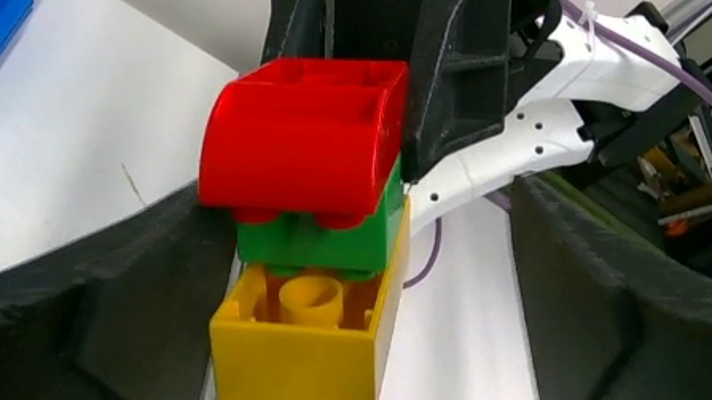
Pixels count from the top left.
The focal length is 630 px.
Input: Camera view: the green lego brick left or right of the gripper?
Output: left
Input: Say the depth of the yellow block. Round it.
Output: 0.12m
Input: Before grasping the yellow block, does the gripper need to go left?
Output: yes
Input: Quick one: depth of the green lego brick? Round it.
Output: 0.13m
